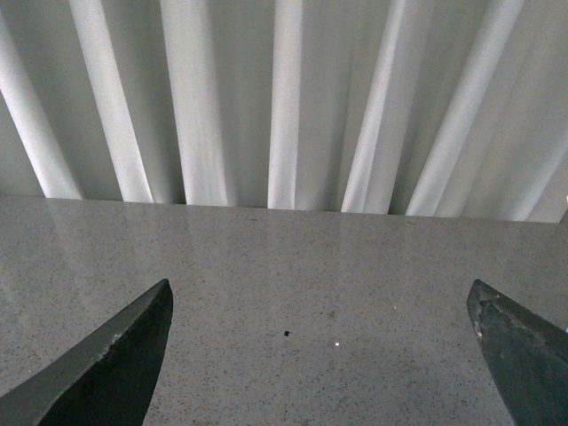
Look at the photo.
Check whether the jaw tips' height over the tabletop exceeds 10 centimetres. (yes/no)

yes

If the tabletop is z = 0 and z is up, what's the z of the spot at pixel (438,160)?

12.1 centimetres

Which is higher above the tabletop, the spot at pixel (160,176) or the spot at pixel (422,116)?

the spot at pixel (422,116)

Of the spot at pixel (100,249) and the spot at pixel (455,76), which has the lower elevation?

the spot at pixel (100,249)

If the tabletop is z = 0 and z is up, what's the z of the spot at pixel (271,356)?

0.0 centimetres

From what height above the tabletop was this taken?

33.6 centimetres

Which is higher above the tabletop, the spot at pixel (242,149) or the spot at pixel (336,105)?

the spot at pixel (336,105)

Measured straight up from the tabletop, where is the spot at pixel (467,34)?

30.8 centimetres

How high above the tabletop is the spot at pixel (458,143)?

15.5 centimetres

